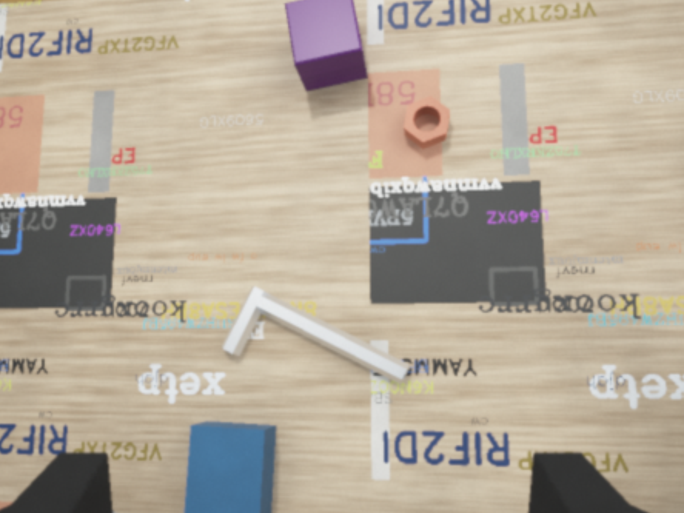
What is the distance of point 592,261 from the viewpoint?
0.292m

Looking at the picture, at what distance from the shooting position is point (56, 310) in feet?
1.049

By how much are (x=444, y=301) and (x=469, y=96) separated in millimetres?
97

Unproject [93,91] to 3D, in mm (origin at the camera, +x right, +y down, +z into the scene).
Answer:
(-128, -85, 337)

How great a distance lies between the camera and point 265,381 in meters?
0.301

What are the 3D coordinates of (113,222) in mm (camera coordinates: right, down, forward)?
(-113, -17, 323)

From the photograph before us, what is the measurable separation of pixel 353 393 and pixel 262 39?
0.179 metres

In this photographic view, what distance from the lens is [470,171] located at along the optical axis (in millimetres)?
305

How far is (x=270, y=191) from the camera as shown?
12.43 inches

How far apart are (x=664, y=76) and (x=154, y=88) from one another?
241 mm

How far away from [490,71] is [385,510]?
0.669ft

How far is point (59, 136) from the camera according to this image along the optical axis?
13.19 inches

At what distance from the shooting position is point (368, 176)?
1.019 ft

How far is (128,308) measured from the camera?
31.5cm
